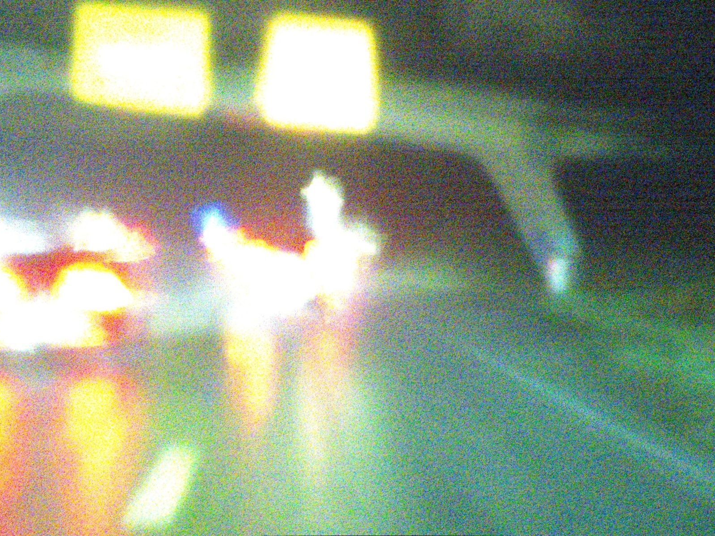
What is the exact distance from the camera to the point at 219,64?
147 feet

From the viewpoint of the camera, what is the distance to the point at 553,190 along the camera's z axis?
170ft

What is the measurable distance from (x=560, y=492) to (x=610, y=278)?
101ft

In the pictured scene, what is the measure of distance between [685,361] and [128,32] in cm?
2870

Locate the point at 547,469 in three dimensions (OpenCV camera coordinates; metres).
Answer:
(1.26, 1.33, 10.13)

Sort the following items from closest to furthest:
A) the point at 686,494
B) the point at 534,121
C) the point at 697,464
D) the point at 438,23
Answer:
the point at 686,494 < the point at 697,464 < the point at 438,23 < the point at 534,121

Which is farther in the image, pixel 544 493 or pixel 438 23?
pixel 438 23

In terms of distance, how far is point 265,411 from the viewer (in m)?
46.5

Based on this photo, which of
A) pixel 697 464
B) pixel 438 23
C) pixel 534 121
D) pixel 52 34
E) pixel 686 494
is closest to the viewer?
pixel 686 494

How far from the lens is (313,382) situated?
4674 centimetres

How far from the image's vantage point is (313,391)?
46644 mm

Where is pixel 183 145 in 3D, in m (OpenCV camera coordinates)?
(-5.05, -3.55, 44.59)

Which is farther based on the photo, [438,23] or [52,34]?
[438,23]

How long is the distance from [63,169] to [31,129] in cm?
143

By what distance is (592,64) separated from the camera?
3942 cm

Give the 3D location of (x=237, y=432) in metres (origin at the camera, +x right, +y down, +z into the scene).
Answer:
(-3.56, 4.84, 45.36)

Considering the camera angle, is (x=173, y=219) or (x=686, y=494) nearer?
(x=686, y=494)

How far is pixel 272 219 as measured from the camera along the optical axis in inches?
1776

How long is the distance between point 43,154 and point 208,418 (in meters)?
9.01

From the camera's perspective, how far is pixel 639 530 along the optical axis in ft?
26.8

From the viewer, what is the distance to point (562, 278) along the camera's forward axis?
46.2 m

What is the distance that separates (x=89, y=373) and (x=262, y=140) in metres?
27.8

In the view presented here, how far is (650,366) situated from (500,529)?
10566mm
